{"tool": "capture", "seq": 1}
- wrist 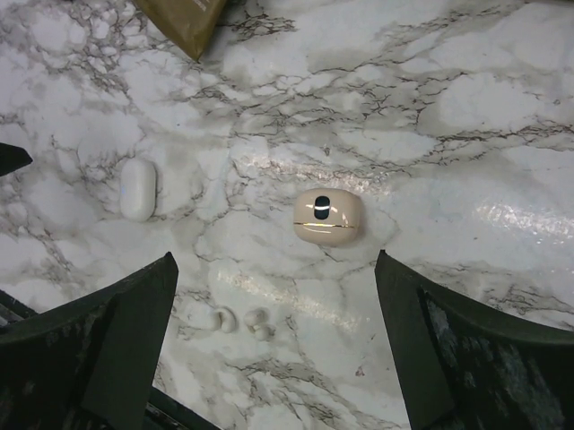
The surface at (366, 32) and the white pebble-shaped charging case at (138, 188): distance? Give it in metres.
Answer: 0.259 m
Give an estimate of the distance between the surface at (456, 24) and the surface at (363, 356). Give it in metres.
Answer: 0.269 m
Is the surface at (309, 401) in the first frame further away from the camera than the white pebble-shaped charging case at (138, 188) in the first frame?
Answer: No
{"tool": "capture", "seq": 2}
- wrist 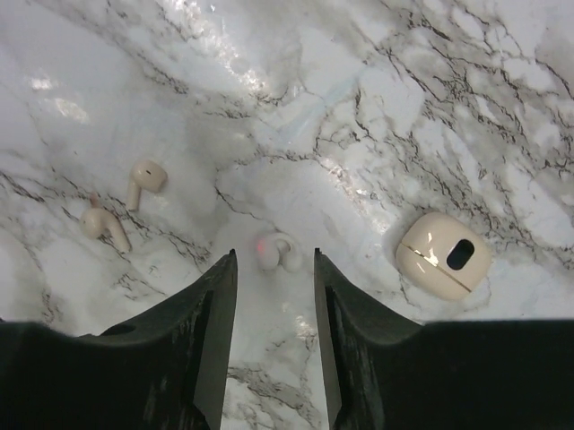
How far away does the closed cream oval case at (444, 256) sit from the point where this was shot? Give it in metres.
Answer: 0.199 m
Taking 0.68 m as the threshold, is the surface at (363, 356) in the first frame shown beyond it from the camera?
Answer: No
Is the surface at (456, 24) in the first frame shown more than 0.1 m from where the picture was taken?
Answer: Yes
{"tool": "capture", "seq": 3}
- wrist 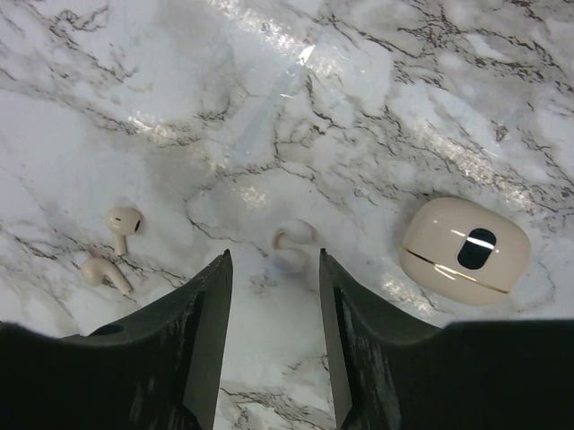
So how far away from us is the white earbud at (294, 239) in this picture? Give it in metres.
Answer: 0.190 m
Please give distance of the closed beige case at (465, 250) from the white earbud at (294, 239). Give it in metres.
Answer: 0.083 m
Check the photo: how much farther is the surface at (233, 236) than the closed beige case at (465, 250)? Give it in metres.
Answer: 0.043 m
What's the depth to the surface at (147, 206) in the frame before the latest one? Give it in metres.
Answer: 0.202 m
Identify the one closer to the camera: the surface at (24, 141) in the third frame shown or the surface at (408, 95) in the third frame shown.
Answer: The surface at (408, 95) in the third frame shown
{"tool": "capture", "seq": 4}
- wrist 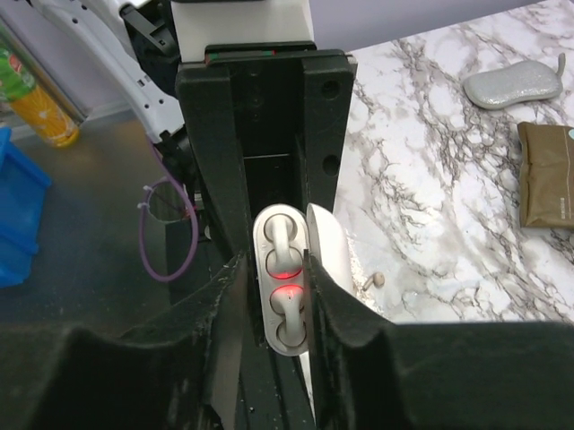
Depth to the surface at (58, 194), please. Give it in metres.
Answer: 0.623 m
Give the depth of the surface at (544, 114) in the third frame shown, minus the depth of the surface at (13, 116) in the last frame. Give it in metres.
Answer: -0.582 m
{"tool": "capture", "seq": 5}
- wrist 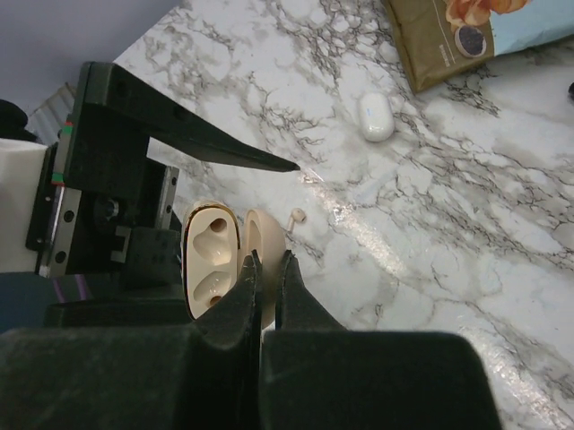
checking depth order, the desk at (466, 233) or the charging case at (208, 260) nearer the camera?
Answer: The charging case
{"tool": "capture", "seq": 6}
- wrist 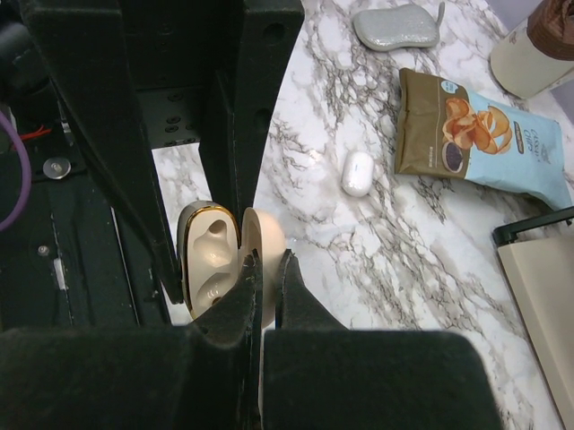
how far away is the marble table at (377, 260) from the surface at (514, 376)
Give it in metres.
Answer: 0.220 m
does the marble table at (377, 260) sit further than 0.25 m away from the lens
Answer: Yes
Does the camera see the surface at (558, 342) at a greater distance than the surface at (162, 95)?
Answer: Yes
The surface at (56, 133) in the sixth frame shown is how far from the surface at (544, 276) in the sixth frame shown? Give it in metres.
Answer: 0.647 m
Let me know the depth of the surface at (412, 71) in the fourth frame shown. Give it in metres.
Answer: 0.667 m
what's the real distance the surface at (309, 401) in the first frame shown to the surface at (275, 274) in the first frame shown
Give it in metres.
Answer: 0.111 m
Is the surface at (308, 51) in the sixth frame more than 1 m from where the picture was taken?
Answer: No
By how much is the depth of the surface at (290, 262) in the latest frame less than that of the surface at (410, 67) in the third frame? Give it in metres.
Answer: 0.027 m
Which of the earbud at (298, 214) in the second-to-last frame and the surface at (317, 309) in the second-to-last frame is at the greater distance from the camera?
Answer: The earbud at (298, 214) in the second-to-last frame
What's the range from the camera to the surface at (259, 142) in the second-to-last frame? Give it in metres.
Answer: 0.488 m
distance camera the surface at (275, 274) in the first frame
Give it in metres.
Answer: 0.315 m
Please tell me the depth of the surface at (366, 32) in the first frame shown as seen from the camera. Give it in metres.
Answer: 0.292 m
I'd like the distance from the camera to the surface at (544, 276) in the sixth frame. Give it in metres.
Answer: 0.454 m
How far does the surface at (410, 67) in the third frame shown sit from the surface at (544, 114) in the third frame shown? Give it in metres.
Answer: 0.063 m
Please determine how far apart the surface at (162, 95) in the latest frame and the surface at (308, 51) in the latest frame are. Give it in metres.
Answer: 0.474 m
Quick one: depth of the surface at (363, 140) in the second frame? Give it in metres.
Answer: 0.206 m
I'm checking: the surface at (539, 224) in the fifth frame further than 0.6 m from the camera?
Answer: No
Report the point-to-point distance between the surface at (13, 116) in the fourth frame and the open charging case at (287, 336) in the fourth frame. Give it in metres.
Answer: 0.869 m
